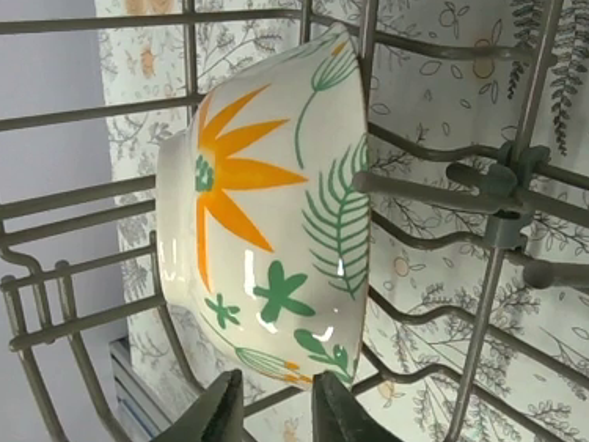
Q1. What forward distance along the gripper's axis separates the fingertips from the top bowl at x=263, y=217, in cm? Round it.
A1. Something like 3 centimeters.

